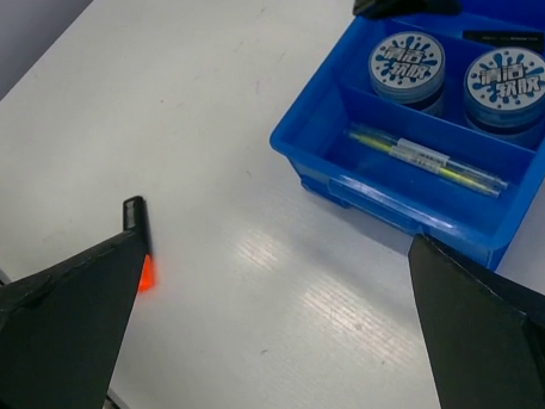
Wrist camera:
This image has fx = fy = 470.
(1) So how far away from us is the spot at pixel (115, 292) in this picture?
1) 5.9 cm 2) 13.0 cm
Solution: 2)
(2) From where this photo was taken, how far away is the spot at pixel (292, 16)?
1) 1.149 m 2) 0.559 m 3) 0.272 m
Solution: 2)
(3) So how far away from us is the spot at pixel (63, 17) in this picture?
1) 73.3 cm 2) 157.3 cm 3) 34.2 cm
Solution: 1)
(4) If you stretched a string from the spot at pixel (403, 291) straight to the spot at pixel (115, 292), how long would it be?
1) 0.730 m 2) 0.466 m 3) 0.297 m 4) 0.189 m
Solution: 3)
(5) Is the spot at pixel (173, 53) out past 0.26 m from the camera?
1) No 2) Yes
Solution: 2)
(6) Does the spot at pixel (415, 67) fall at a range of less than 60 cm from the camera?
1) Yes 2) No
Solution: 1)
